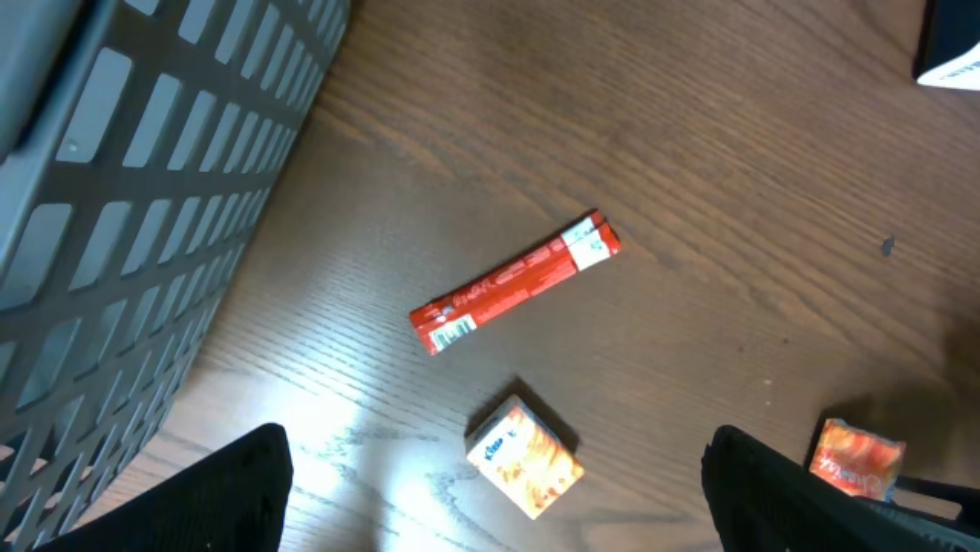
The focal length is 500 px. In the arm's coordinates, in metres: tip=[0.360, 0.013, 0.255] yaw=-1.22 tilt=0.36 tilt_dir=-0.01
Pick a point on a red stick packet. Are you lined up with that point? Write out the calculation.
Red stick packet: at (587, 244)
Going straight down, the gripper lands at: (442, 277)
Gap right in the image ~ 0.103 m
Gap up in the image ~ 0.025 m
Image right, in the arm's axes = (cos(yaw), sin(yaw)) = (cos(-1.22), sin(-1.22)) = (0.344, -0.939)
Image up, in the arm's axes = (-sin(yaw), cos(yaw)) = (0.939, 0.344)
Move = gap right * image right + gap up * image up = 0.103 * (0.344, -0.939) + 0.025 * (0.939, 0.344) = (0.059, -0.088) m
New position = tip + move = (0.360, 0.013) + (0.059, -0.088) = (0.419, -0.075) m
Distance to move = sqrt(0.059**2 + (-0.088)**2) = 0.106 m
Lined up (within 0.02 m)? 0.106 >= 0.02, so no
